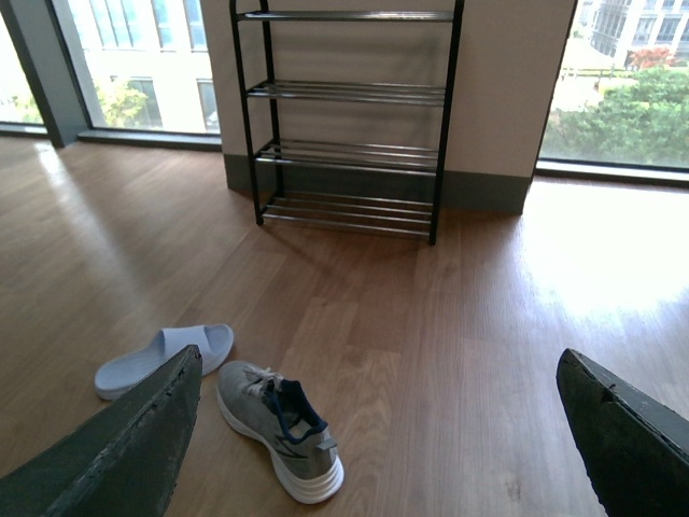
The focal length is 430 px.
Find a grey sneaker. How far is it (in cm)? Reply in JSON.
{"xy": [266, 406], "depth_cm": 60.4}
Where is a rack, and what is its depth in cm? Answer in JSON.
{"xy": [379, 214], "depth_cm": 133.2}
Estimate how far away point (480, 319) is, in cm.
89.5
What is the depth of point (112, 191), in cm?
145.5
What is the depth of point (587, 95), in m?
1.466
